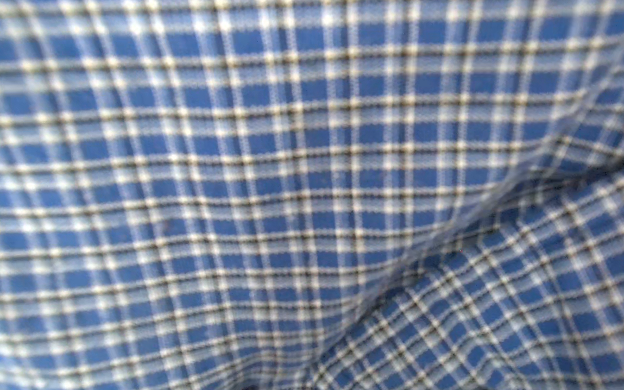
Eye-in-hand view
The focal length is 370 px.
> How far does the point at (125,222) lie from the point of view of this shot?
around 9.0 cm
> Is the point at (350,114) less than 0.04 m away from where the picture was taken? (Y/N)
N
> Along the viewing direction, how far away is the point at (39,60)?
around 7.4 cm
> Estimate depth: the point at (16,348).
around 9.6 cm
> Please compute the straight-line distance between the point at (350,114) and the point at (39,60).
around 5.8 cm
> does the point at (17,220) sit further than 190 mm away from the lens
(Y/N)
N
